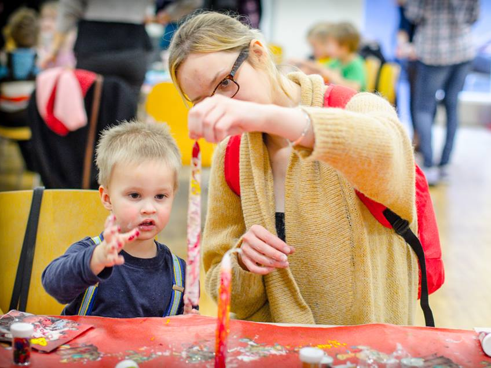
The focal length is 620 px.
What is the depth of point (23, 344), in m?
0.899
